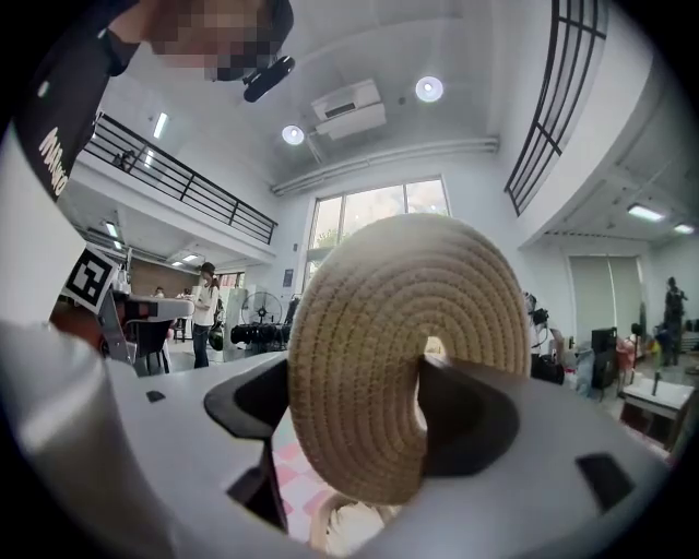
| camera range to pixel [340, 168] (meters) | 3.84 |
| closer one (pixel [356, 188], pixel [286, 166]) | pixel [356, 188] |
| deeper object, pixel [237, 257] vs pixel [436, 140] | pixel [237, 257] |
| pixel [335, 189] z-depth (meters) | 4.32 |
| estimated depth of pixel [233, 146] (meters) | 3.15 |
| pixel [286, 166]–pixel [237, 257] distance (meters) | 3.52 |
